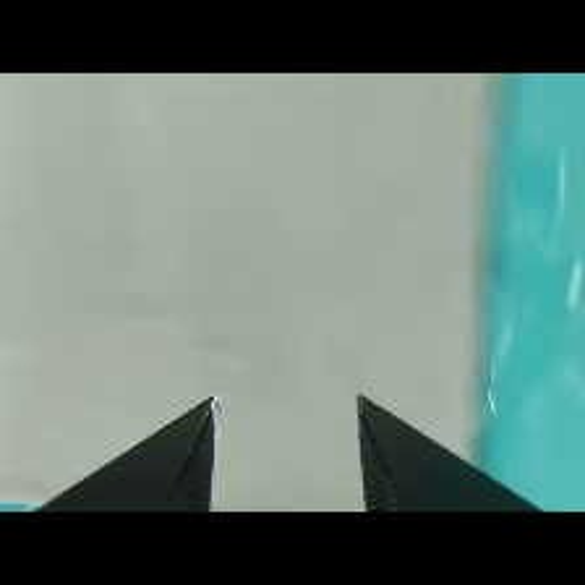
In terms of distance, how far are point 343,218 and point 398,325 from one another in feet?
0.205

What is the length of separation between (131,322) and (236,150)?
0.399 feet

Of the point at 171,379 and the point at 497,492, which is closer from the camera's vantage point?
the point at 497,492

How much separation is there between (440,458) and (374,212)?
7.90 inches

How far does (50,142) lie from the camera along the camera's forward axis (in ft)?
1.205

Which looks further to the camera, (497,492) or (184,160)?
(184,160)

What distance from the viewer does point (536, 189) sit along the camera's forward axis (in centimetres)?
27.6

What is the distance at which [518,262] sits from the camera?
0.935ft

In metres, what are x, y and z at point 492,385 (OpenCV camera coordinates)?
(0.120, 0.030, 0.301)

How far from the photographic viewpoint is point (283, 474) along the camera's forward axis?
1.157ft

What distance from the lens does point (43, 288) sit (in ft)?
1.267

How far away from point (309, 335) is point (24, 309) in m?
0.193

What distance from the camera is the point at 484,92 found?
0.276 meters

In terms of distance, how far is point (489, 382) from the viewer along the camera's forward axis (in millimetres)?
302

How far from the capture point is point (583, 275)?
0.907 feet

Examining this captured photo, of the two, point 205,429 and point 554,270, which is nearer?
point 205,429

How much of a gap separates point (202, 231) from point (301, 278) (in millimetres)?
64

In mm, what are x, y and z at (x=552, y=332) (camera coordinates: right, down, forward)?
(142, 4, 286)

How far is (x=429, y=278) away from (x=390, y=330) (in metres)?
0.034

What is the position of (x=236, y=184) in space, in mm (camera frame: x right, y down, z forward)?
(-10, -78, 329)

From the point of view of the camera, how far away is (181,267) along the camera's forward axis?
350 millimetres
